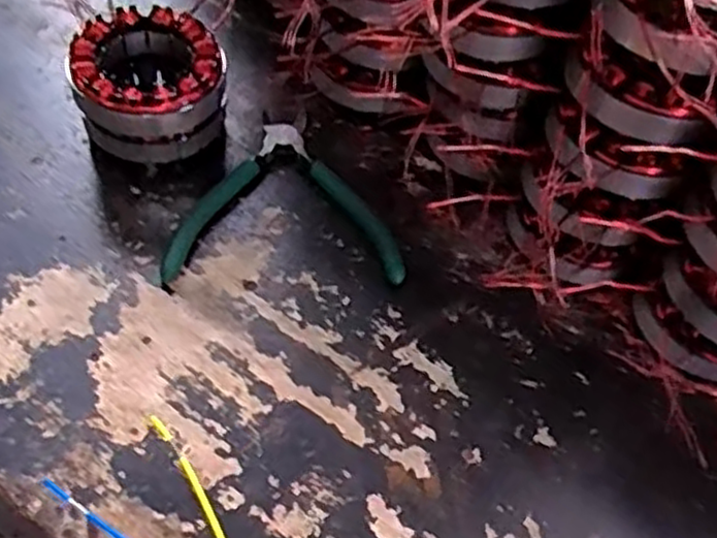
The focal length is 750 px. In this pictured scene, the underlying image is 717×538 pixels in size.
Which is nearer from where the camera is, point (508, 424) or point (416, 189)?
point (508, 424)

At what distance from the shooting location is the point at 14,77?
520 mm

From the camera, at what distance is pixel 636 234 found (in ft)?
1.388

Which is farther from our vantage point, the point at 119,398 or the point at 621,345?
the point at 621,345

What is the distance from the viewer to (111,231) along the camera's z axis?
1.466 ft

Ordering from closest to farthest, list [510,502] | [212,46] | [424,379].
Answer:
[510,502] → [424,379] → [212,46]

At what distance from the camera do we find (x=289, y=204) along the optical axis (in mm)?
477

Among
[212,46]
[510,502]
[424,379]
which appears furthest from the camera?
[212,46]

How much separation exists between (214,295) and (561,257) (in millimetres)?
200

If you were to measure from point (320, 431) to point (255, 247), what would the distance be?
0.125 meters

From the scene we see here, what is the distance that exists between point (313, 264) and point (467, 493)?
0.529ft

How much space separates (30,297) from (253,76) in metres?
0.226

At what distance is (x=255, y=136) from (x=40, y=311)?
0.187m

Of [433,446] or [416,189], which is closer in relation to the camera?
[433,446]

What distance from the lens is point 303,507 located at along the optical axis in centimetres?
35.5

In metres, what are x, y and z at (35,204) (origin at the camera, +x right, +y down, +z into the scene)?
(-0.193, -0.037, 0.453)

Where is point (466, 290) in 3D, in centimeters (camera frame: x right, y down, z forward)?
(6.3, 1.4, 44.3)

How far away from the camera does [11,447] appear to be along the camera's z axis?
1.172ft

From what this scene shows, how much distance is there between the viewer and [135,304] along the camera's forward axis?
0.420 m

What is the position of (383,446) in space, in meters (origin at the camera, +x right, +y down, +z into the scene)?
(0.013, 0.092, 0.379)

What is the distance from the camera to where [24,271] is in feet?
1.381

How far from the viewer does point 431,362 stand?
0.414m

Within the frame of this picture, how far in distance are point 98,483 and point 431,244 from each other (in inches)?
9.22
